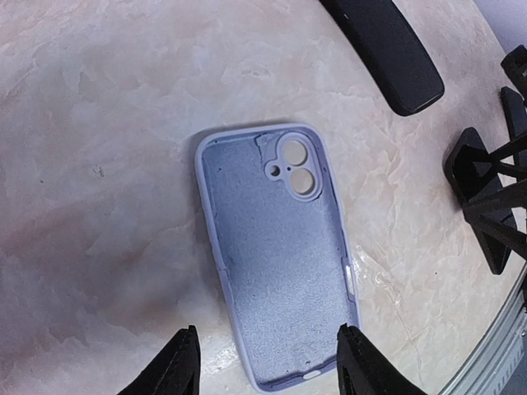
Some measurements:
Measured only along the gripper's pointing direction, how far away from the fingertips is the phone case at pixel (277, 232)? About 0.076 meters.
